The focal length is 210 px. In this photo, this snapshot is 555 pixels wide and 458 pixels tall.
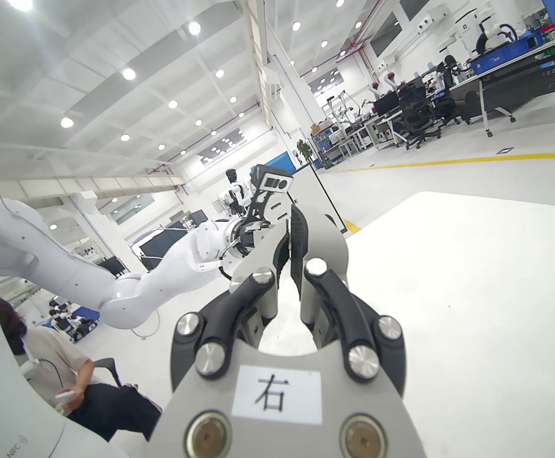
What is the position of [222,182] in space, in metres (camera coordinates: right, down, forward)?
(-1.546, -0.958, 5.702)

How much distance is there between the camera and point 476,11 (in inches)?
81.45

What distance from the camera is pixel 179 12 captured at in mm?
2588

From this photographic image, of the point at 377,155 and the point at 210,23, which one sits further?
the point at 377,155

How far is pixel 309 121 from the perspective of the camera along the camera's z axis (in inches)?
175.18

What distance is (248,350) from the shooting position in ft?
0.199

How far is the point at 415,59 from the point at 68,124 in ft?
23.078

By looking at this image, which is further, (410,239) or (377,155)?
(377,155)

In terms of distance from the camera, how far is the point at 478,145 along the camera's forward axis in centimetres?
207.9

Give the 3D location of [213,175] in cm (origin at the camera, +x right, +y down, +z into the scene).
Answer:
(-177.6, -116.6, 565.7)

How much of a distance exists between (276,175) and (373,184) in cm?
306.5

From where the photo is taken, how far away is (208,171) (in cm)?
563.3

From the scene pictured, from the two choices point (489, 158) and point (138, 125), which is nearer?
point (489, 158)

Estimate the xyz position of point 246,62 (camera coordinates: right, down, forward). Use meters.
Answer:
(-0.687, -3.264, 4.258)

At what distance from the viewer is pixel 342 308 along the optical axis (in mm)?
72

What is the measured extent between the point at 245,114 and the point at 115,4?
3.843 metres

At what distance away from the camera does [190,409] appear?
0.046m

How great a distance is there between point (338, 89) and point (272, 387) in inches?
270.19

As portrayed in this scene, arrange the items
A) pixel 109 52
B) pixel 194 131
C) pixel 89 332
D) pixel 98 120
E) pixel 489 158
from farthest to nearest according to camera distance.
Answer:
pixel 194 131
pixel 89 332
pixel 98 120
pixel 109 52
pixel 489 158

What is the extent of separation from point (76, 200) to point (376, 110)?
6.219 meters

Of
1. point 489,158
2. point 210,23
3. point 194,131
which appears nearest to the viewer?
point 489,158

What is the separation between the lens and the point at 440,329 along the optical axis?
0.248 m

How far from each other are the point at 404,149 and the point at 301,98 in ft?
7.542
